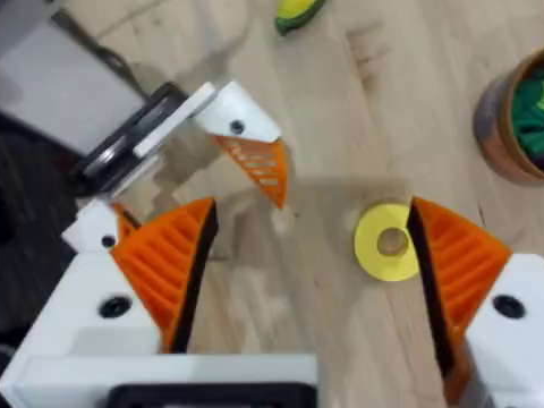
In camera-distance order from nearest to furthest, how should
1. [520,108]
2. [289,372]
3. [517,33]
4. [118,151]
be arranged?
[289,372]
[118,151]
[520,108]
[517,33]

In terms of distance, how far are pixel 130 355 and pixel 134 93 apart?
8.34 inches

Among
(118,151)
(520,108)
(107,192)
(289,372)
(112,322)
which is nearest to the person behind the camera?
(289,372)

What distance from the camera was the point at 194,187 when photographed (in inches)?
19.33

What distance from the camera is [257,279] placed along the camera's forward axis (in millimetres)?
493

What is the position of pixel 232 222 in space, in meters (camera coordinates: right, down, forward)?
(-0.045, 0.022, 0.491)

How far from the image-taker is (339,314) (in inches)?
19.29

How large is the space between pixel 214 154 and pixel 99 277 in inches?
14.43

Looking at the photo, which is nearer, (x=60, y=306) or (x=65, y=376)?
(x=65, y=376)

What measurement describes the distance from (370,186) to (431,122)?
0.339ft

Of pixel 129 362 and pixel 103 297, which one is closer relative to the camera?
pixel 129 362

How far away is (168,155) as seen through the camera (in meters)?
0.491

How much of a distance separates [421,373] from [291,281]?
19.1cm

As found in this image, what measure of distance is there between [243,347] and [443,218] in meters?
0.389

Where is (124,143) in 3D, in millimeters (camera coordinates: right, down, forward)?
(-100, -41, 287)

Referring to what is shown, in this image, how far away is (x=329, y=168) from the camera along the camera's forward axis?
1.582 feet

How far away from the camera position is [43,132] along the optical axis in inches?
9.96

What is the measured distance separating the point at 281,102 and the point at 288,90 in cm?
1.6

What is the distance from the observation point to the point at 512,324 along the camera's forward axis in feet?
0.362

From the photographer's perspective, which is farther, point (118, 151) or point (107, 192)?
point (107, 192)

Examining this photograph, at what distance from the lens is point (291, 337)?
0.494 m

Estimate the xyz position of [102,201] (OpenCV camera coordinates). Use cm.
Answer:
(-12.3, -0.2, 31.1)

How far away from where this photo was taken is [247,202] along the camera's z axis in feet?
1.604
